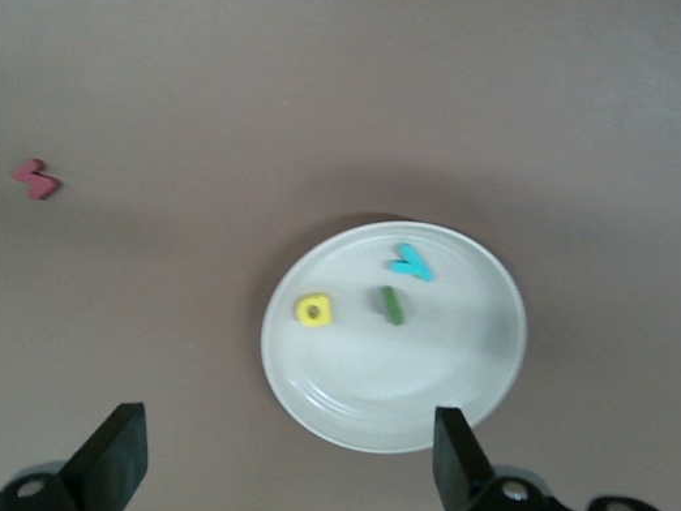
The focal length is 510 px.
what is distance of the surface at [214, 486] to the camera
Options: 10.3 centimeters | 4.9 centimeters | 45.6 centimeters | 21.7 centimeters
45.6 centimeters
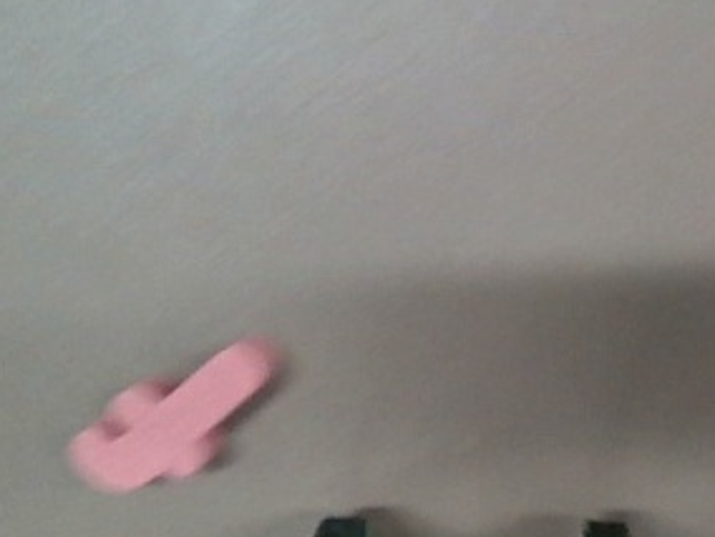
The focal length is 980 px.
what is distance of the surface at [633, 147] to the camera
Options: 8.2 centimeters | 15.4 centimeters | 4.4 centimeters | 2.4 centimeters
15.4 centimeters
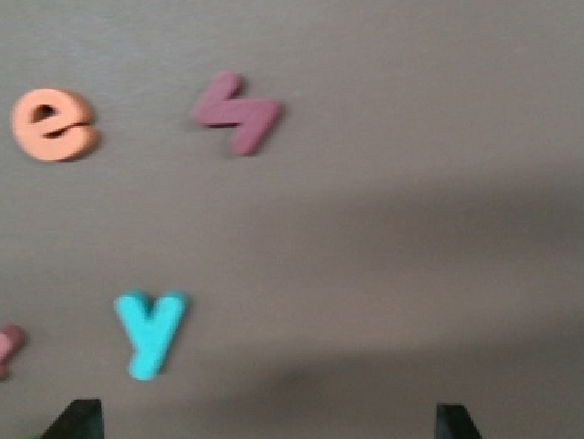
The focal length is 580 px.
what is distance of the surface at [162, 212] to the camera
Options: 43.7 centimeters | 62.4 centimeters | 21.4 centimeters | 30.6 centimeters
21.4 centimeters
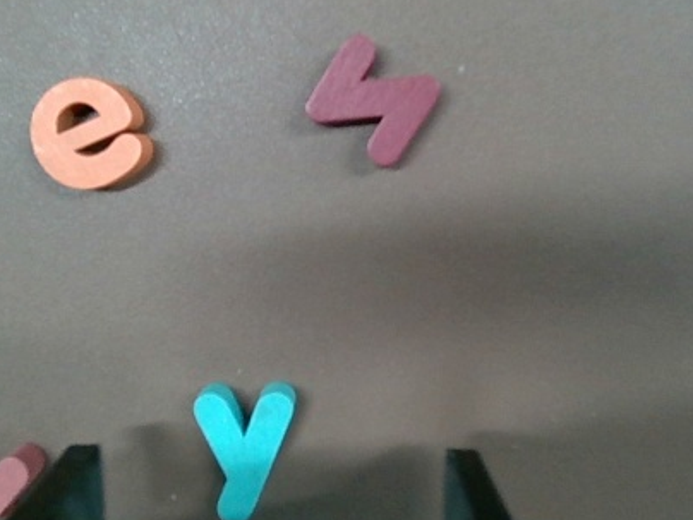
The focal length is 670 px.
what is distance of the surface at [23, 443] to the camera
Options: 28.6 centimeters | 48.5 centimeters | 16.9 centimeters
16.9 centimeters
